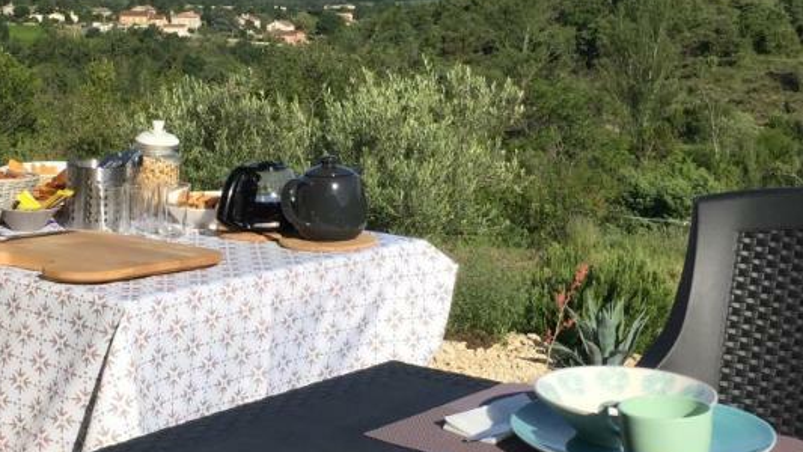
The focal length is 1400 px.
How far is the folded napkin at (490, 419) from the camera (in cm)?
149.5
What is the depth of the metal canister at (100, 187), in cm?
256.2
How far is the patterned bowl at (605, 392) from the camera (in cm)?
143.8
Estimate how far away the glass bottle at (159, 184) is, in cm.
259.0
